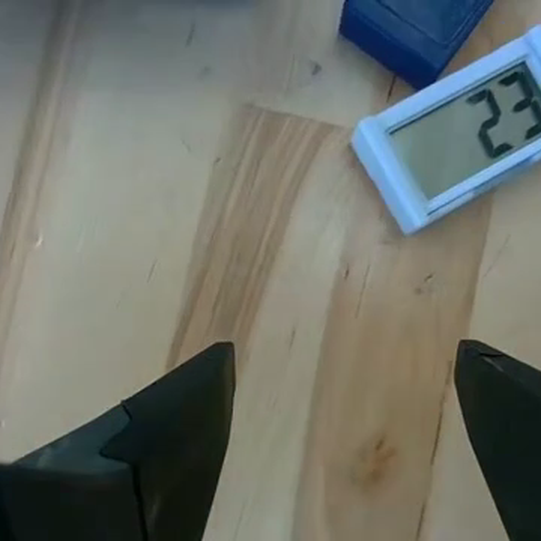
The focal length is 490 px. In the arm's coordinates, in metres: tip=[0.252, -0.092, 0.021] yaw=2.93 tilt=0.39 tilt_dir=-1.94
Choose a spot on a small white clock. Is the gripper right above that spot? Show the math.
Small white clock: at (477, 126)
Where the gripper would land: (330, 343)
Error right in the picture ~ 0.042 m
Error up in the picture ~ 0.063 m
Picture right, in the arm's axes = (cos(yaw), sin(yaw)) = (cos(2.93), sin(2.93)) = (-0.978, 0.210)
Picture up, in the arm's axes = (-sin(yaw), cos(yaw)) = (-0.210, -0.978)
Move = error right * picture right + error up * picture up = 0.042 * (-0.978, 0.210) + 0.063 * (-0.210, -0.978) = (-0.054, -0.053) m
New position = tip + move = (0.252, -0.092) + (-0.054, -0.053) = (0.198, -0.145) m
Length of the move = sqrt((-0.054)**2 + (-0.053)**2) = 0.076 m
Lined up (within 0.02 m)? 0.076 >= 0.02, so no
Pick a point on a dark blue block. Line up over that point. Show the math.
Dark blue block: at (414, 29)
Where the gripper would land: (330, 343)
Error right in the picture ~ 0.023 m
Error up in the picture ~ 0.090 m
Picture right, in the arm's axes = (cos(yaw), sin(yaw)) = (cos(2.93), sin(2.93)) = (-0.978, 0.210)
Picture up, in the arm's axes = (-sin(yaw), cos(yaw)) = (-0.210, -0.978)
Move = error right * picture right + error up * picture up = 0.023 * (-0.978, 0.210) + 0.090 * (-0.210, -0.978) = (-0.041, -0.083) m
New position = tip + move = (0.252, -0.092) + (-0.041, -0.083) = (0.211, -0.175) m
Length of the move = sqrt((-0.041)**2 + (-0.083)**2) = 0.093 m
Lined up before moving (within 0.02 m)? 0.093 >= 0.02, so no
